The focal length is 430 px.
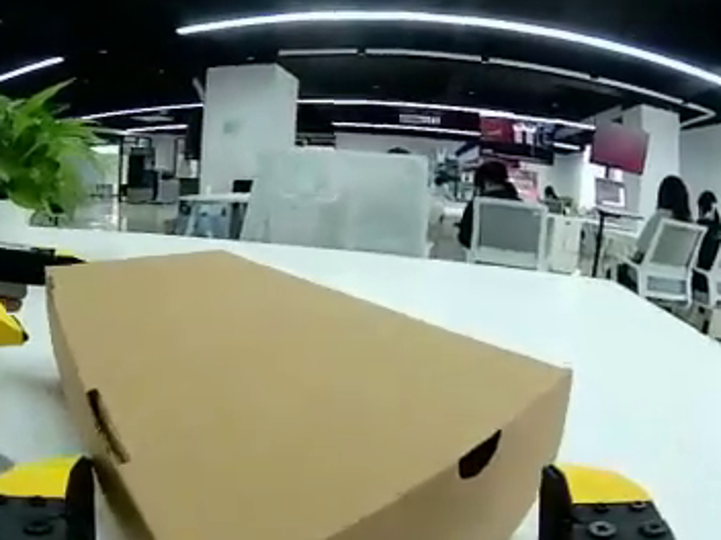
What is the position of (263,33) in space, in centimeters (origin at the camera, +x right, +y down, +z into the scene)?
(-97.5, -257.2, 407.5)

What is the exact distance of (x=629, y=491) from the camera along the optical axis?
8.0cm

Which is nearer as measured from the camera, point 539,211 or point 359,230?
point 359,230

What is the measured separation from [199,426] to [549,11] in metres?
4.119

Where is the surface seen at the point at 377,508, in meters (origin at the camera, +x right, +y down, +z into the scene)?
(0.005, 0.050, 0.080)

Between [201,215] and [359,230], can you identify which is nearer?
[359,230]

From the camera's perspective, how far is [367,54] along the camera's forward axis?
463.7 cm

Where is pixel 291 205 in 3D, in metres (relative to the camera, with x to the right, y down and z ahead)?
(-0.170, -0.162, 1.064)

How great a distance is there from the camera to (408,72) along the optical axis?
515.0 cm

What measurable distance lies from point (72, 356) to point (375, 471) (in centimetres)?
11.4

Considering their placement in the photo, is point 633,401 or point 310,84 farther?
point 310,84

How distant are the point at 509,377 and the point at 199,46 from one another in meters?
5.151

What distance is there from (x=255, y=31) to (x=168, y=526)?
4.829 metres

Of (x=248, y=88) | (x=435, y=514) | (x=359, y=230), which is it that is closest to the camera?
(x=435, y=514)

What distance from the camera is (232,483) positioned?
83mm

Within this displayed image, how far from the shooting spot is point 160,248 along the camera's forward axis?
82.5 centimetres

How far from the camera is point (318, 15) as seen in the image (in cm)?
341.3

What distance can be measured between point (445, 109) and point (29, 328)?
574.1 centimetres

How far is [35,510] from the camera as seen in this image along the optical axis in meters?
0.064

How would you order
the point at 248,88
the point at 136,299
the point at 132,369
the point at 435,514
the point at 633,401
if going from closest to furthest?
the point at 435,514 < the point at 132,369 < the point at 136,299 < the point at 633,401 < the point at 248,88

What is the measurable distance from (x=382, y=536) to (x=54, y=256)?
0.320 m

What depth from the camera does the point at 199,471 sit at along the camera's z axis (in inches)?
3.32

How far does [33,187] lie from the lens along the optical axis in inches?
20.35
